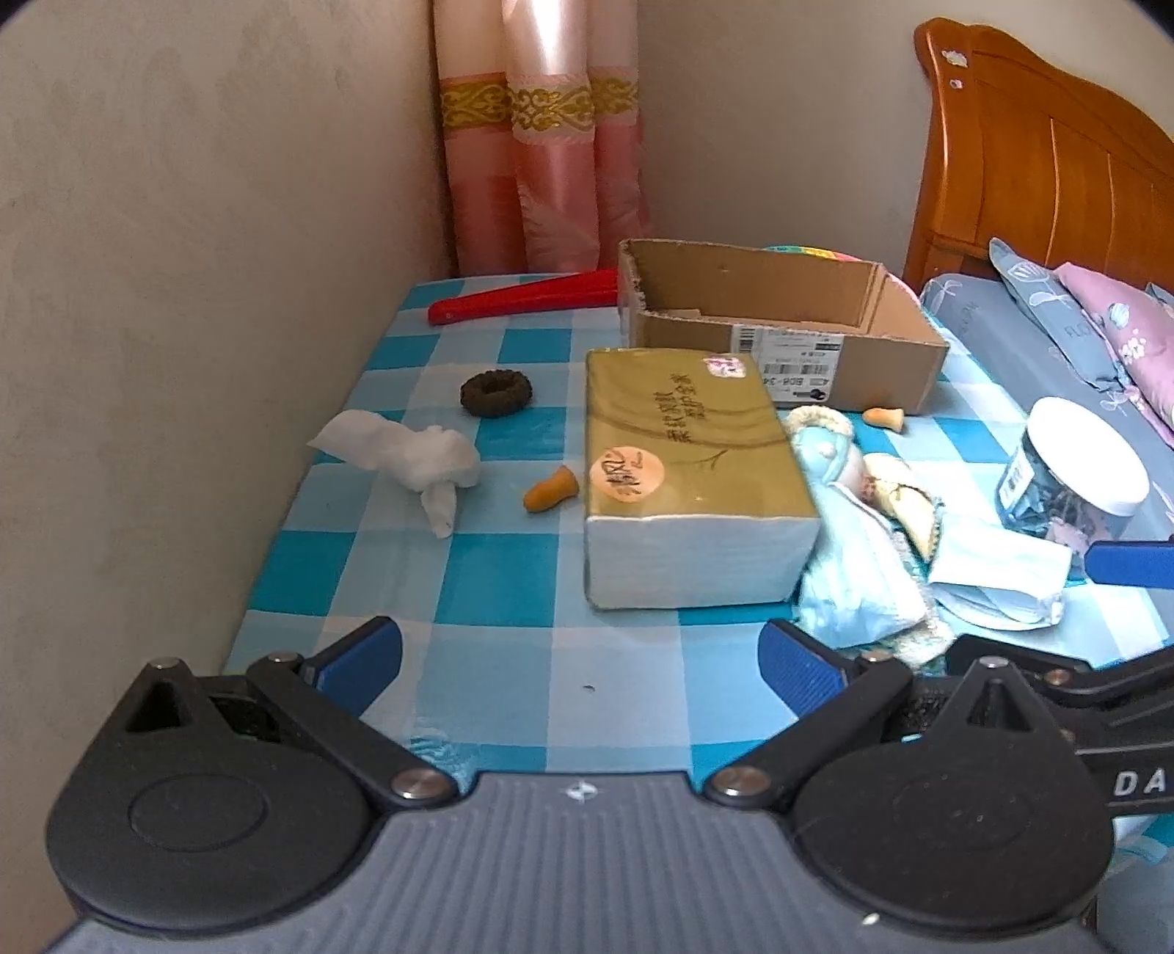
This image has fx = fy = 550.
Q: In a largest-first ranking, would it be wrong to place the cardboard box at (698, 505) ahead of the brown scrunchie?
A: No
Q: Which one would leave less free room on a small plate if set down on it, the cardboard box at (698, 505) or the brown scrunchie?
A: The cardboard box
